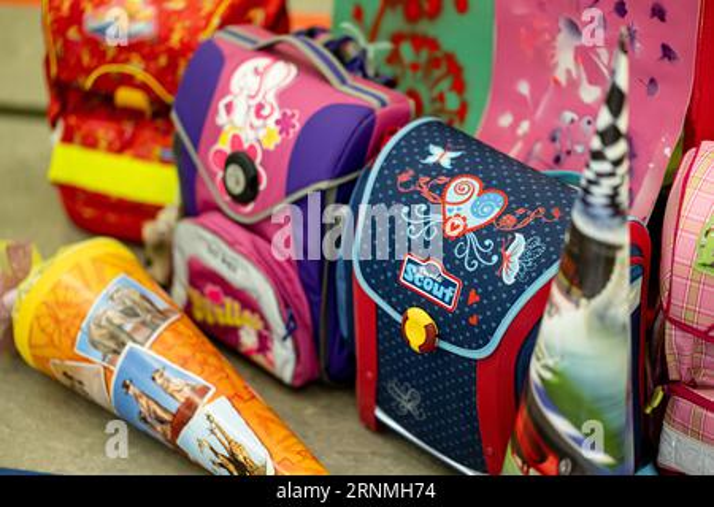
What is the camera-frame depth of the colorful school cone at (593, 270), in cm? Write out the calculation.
Edges: (621, 35), (621, 473)
Real size across the view: about 40.0 cm
Size in the image = 473 - 35 = 438 px
Focal length: about 1070 px
Depth = focal length * real size / size in the image = 1070 * 40.0 / 438 = 97.7 cm
